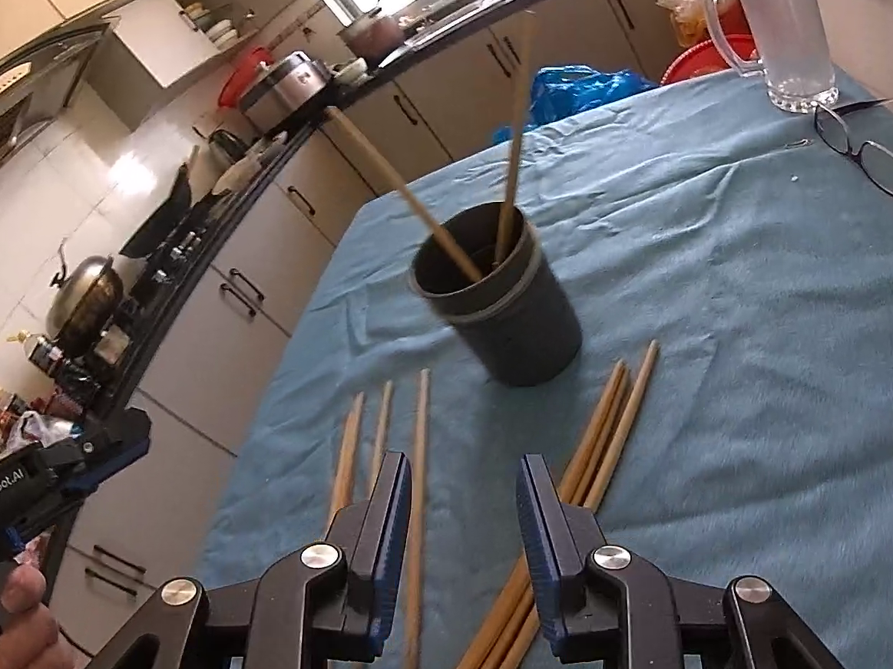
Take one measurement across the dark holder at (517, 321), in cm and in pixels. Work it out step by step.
True span ≈ 12.4 cm
Edges: (444, 224), (569, 363)
Span in pixels = sqrt((569 - 444)^2 + (363 - 224)^2) = 187 px
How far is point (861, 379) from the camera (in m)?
0.186
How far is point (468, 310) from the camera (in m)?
0.265
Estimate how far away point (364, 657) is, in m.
0.067
